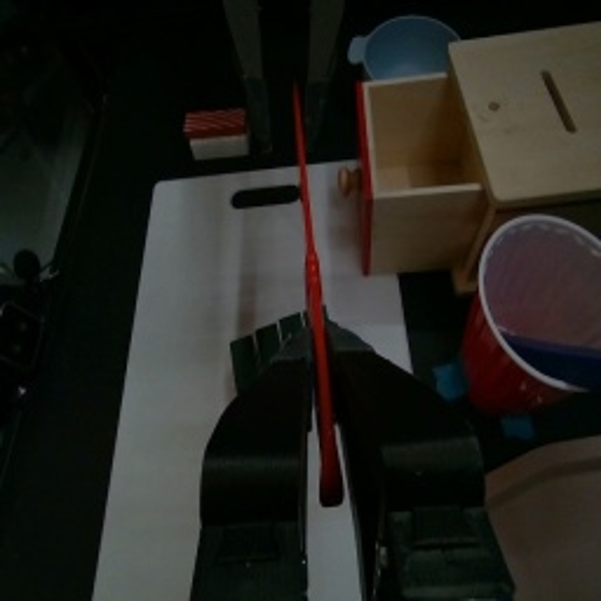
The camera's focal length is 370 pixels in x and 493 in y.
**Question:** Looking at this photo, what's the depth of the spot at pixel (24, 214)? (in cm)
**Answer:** 40.2 cm

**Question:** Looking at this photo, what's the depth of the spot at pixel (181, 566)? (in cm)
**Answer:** 28.7 cm

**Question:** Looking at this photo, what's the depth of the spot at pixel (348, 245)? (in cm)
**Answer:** 39.6 cm

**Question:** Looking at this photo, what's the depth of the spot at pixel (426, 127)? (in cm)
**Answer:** 37.6 cm

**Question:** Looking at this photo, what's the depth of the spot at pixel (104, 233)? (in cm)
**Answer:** 43.0 cm

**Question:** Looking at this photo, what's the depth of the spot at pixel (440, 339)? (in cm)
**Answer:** 34.9 cm

